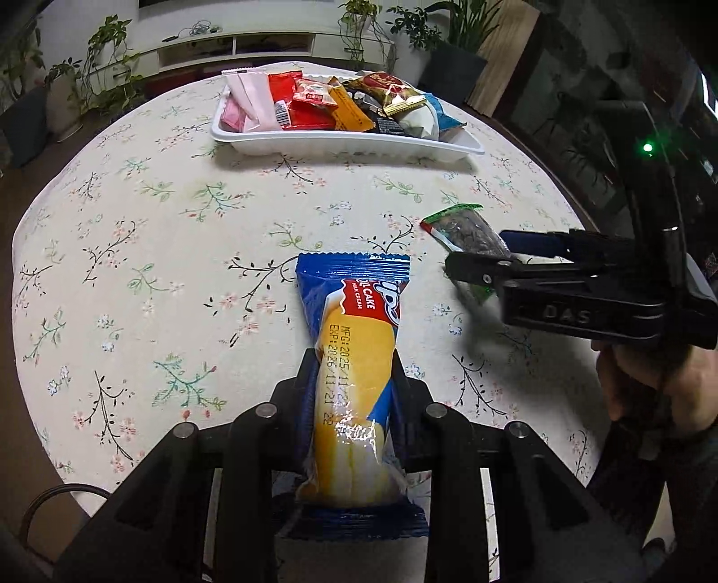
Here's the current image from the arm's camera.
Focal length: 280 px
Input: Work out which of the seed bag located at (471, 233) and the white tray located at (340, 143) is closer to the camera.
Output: seed bag
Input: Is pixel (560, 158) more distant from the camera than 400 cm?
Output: no
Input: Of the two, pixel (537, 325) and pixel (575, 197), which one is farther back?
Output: pixel (575, 197)
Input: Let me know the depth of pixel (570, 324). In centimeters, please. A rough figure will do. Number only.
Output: 9
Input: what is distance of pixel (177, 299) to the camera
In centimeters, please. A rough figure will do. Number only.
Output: 14
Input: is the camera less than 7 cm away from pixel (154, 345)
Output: no
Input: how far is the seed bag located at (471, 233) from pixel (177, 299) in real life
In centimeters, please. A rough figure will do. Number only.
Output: 20
